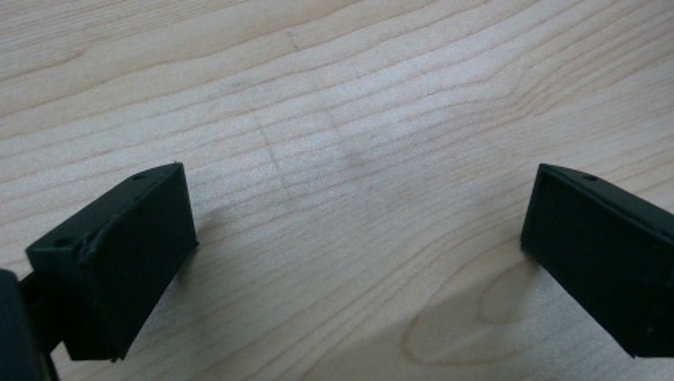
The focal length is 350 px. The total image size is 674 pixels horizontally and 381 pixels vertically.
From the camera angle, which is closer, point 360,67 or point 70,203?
point 70,203

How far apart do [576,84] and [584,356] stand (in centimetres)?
8.9

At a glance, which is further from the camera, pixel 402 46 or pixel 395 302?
pixel 402 46

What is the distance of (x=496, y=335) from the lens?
9.1cm

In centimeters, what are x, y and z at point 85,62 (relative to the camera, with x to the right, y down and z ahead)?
(-8.7, -4.5, 11.9)

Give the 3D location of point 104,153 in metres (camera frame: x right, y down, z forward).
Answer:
(-0.073, -0.012, 0.107)

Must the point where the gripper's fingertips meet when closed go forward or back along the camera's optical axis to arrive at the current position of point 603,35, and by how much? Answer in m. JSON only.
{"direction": "forward", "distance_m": 0.022}

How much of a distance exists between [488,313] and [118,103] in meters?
0.131

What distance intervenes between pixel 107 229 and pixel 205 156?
0.053 metres

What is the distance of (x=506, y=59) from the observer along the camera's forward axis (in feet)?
0.409

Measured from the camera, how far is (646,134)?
0.115 metres

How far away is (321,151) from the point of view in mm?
109

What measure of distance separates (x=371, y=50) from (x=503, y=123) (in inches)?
2.06

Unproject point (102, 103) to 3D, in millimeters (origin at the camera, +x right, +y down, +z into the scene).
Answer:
(-77, -29, 113)

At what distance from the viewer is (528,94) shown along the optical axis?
119 millimetres

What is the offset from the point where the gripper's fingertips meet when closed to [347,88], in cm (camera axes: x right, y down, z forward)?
(-0.1, -3.1, 1.0)

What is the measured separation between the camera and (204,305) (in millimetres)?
92

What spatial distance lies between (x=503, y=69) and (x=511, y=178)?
0.043 metres

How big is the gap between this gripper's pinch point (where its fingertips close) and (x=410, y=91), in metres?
0.037

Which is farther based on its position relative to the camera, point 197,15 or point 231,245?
point 197,15

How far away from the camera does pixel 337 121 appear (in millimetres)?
113

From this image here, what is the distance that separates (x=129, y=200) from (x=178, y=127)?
5.3 cm

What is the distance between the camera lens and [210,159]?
0.107 m

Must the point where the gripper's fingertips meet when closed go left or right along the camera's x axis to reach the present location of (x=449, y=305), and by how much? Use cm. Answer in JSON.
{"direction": "right", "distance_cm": 2.6}

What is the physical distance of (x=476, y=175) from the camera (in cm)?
10.7
